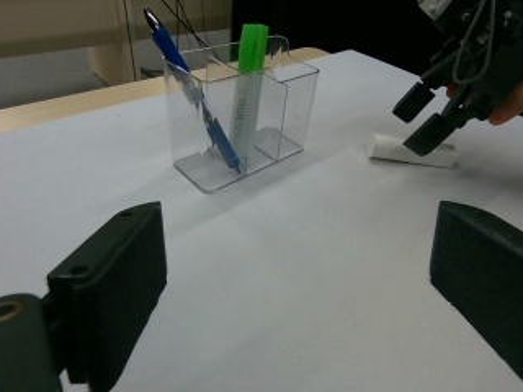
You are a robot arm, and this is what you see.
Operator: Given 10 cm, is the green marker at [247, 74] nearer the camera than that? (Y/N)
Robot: N
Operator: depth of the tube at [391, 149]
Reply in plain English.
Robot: It's roughly 35.9 cm from the lens.
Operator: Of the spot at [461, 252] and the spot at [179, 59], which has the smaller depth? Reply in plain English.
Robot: The spot at [461, 252] sits closer.
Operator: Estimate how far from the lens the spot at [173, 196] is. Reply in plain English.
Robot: I'd estimate 30.5 cm.
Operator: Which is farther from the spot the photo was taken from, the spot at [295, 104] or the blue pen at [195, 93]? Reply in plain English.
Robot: The spot at [295, 104] is further.
